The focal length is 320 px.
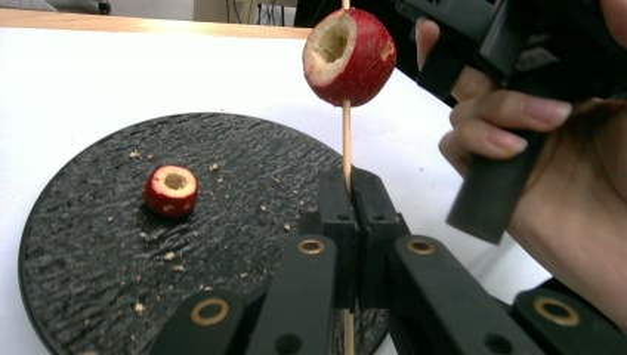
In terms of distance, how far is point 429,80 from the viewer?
6.69 inches

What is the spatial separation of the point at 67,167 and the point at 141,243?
0.203 ft

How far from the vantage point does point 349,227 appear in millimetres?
76

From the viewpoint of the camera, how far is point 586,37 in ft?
0.391

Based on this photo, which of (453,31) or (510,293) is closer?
(453,31)

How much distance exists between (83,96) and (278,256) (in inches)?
8.37

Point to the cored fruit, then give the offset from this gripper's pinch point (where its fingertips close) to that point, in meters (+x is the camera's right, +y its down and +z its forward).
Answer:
(351, 55), offset (0.000, -0.039, -0.031)

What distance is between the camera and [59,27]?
1.083 ft

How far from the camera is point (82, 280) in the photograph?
0.477ft

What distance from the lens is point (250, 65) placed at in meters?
0.389

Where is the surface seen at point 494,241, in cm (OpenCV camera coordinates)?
(7.6, 2.7, 13.4)

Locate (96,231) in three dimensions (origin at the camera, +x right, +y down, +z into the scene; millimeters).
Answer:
(-113, 28, 166)

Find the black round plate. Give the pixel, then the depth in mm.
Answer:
(80, 244), 157 mm

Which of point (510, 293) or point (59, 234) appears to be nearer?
point (59, 234)

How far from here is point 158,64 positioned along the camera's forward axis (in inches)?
12.99

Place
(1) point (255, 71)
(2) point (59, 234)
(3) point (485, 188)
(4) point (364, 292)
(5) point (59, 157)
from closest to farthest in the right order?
1. (4) point (364, 292)
2. (3) point (485, 188)
3. (2) point (59, 234)
4. (5) point (59, 157)
5. (1) point (255, 71)

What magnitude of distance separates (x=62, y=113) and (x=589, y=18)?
0.315 metres

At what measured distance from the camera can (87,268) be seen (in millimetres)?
151

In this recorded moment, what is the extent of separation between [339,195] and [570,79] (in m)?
0.129
